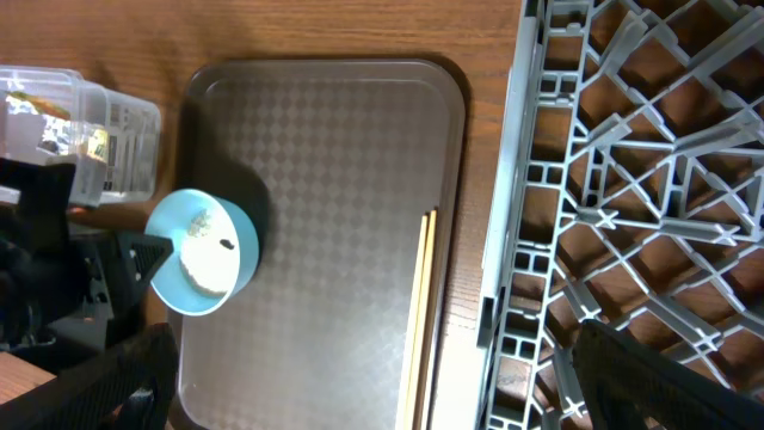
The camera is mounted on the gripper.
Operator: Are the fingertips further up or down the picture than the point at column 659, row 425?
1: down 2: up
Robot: 2
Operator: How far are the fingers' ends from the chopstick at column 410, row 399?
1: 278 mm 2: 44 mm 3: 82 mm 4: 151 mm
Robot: 1
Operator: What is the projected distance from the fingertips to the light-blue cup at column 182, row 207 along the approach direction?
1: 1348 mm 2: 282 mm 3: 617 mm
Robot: 2
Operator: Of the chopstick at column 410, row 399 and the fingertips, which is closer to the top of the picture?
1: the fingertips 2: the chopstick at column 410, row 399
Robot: 1
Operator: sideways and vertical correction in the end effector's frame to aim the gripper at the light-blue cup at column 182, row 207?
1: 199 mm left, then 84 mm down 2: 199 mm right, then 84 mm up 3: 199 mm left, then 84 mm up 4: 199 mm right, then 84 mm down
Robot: 1
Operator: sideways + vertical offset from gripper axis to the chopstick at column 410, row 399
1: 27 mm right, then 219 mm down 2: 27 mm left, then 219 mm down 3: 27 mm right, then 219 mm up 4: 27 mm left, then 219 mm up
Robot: 1
